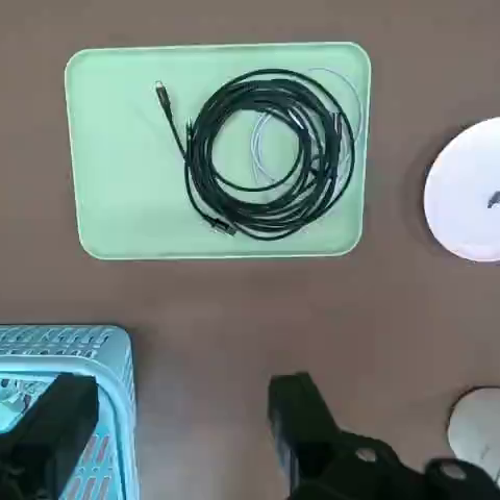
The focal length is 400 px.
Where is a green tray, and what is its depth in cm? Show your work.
Location: (126, 186)
Opposite edges: (71, 154), (367, 149)
Span in the image = √((367 - 71)² + (154 - 149)²) = 296 px
True span ≈ 38.3 cm
Distance from the camera = focal length · true span / span in the image = 400 · 38.3 / 296 = 51.8 cm
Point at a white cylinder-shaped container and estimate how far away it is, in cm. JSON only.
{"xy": [489, 422], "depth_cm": 53.0}
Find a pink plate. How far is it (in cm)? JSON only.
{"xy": [489, 186], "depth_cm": 52.3}
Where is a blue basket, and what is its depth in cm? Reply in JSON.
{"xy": [31, 336], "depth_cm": 52.4}
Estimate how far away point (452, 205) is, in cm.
52.7
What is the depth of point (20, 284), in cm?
56.8
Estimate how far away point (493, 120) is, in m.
0.492
